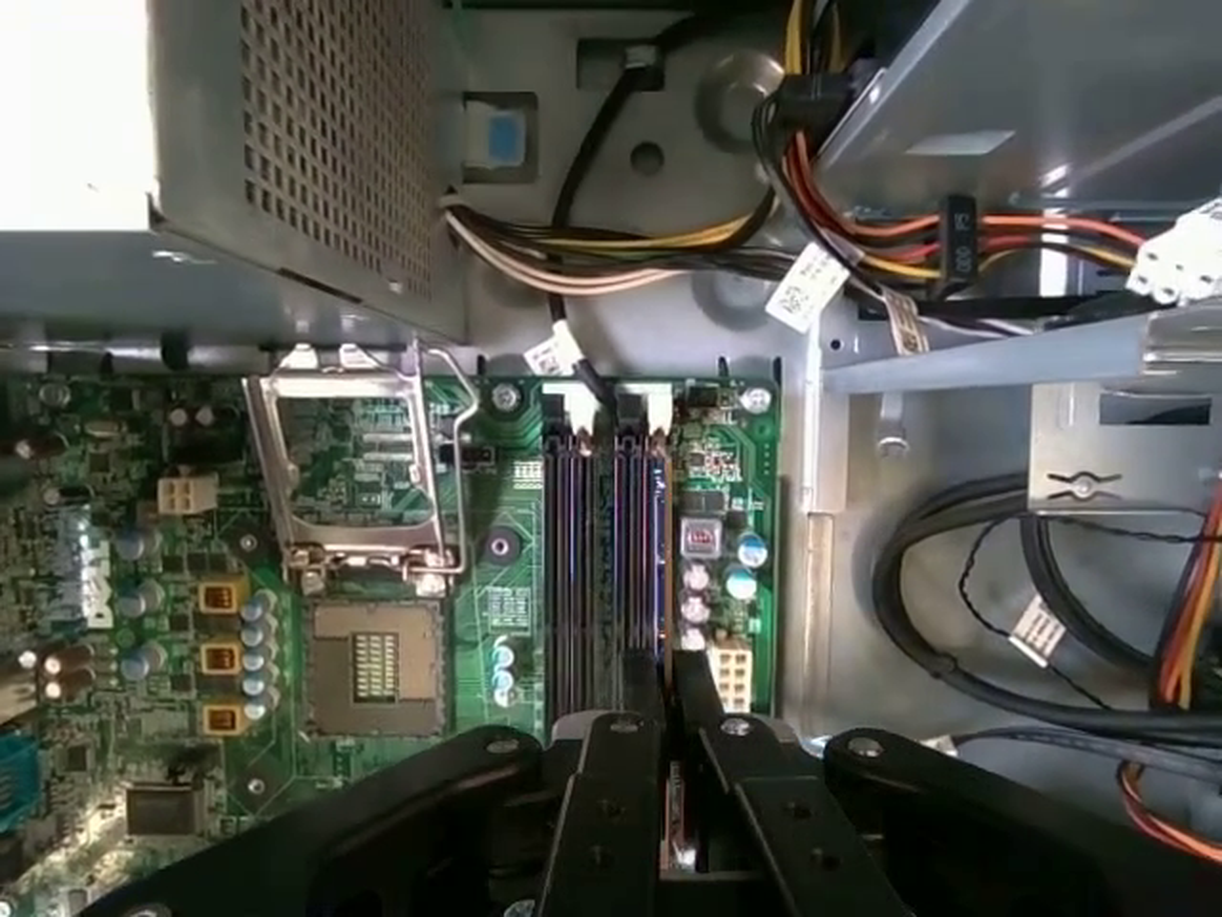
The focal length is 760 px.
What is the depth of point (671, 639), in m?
0.21
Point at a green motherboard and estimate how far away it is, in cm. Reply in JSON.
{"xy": [188, 692], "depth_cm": 22.6}
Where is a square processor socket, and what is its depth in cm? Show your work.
Pixel: (375, 650)
Endpoints: (310, 669), (443, 669)
Size in the image = 443 - 310 = 133 px
Real size: about 4.0 cm
Depth = focal length * real size / size in the image = 760 * 4.0 / 133 = 22.9 cm
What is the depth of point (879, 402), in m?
0.23
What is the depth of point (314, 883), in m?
0.08
